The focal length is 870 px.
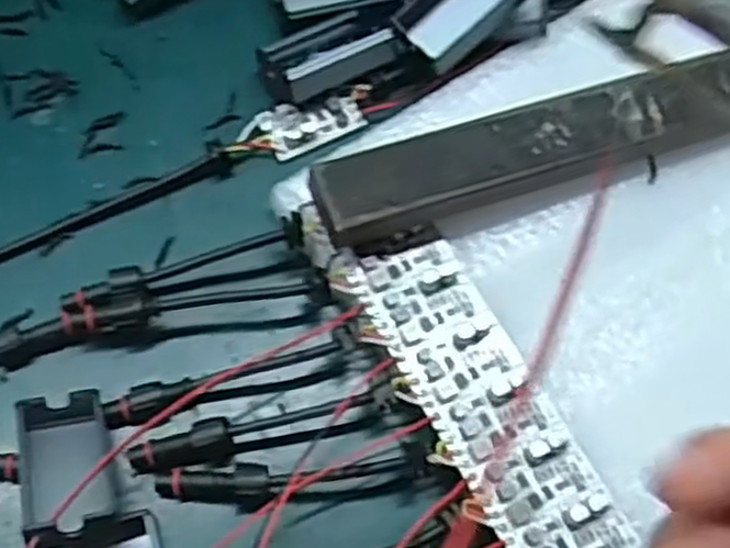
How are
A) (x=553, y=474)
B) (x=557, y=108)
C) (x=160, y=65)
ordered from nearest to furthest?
(x=553, y=474) < (x=557, y=108) < (x=160, y=65)

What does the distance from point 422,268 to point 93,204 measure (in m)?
0.132

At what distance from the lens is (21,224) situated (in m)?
0.330

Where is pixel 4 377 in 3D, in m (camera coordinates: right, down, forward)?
(-0.134, 0.038, 0.310)

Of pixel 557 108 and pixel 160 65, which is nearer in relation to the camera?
pixel 557 108

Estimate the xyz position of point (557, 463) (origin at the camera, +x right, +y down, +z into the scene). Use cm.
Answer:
(6.4, 6.5, 30.1)

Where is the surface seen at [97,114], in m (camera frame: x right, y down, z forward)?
(-0.112, -0.067, 0.357)

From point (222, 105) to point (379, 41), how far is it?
0.070 m

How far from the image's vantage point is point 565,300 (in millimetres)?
330

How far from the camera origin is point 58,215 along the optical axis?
1.099ft

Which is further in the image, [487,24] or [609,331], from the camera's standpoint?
[487,24]

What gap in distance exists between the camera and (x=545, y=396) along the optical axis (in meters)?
0.311

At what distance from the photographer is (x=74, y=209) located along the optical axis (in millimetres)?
338

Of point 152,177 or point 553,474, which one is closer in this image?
point 553,474

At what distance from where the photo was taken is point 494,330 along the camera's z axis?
1.049ft

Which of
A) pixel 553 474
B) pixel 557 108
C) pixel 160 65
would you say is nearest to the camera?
pixel 553 474

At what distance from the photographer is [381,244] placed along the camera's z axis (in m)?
0.328

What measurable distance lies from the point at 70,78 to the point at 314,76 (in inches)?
4.10

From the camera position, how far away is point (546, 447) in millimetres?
297

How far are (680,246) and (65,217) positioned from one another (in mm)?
238

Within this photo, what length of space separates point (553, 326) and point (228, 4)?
0.195 m

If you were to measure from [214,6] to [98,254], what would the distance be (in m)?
0.124

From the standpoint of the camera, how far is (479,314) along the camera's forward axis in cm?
32.2
